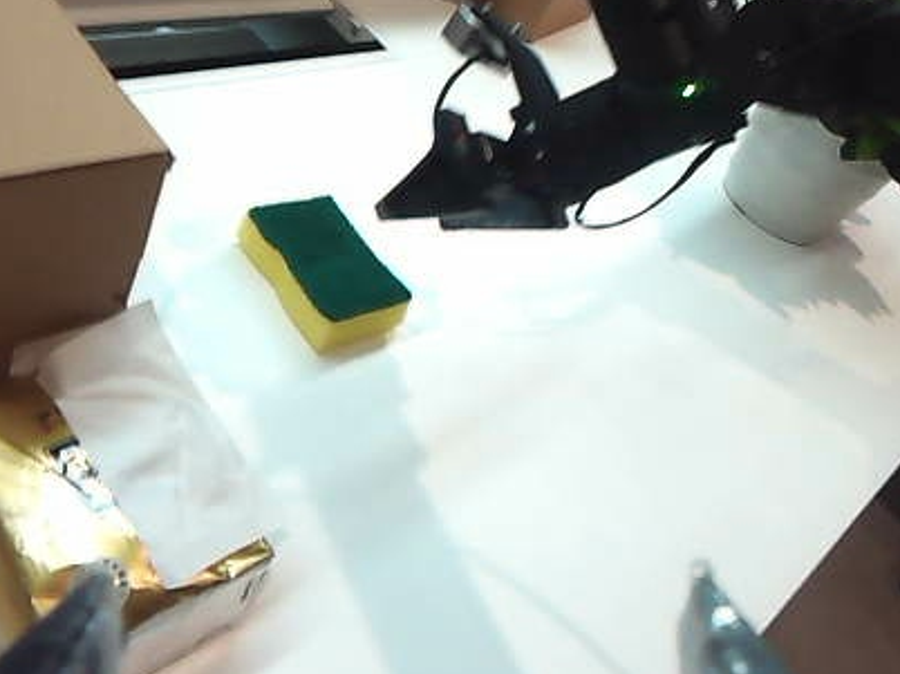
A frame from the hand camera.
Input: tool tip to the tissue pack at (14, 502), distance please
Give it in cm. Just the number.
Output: 37.6
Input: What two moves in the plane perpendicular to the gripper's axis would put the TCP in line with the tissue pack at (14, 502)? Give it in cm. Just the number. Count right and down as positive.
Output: (-18.8, 22.5)
